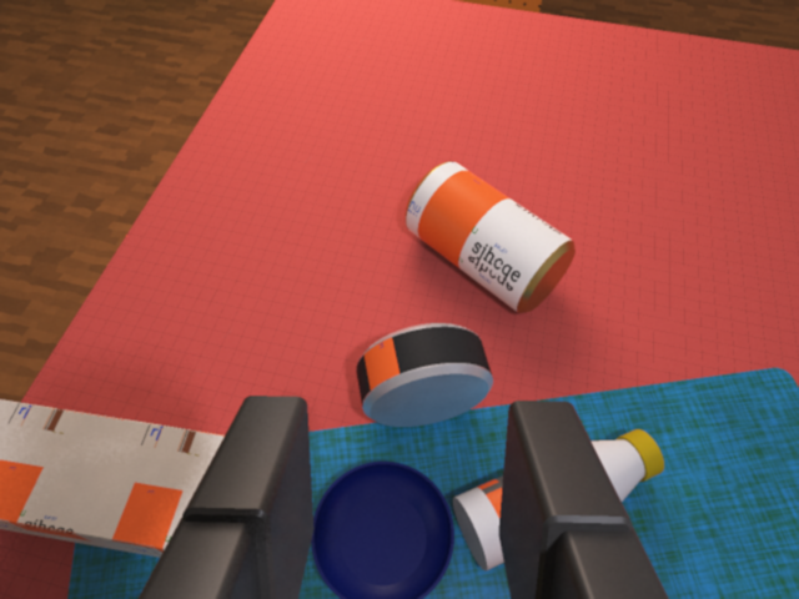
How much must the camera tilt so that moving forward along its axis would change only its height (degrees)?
Approx. 33 degrees
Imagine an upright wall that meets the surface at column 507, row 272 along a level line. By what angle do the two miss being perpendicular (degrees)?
Approx. 59 degrees
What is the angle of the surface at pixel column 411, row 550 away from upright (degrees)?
Approx. 90 degrees
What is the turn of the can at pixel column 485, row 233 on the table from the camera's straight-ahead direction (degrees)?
Approx. 46 degrees
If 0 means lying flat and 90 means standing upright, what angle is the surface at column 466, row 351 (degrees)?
Approx. 34 degrees
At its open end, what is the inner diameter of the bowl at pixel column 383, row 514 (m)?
Approx. 0.081 m
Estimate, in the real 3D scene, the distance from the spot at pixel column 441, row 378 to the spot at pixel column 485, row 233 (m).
Approx. 0.129 m
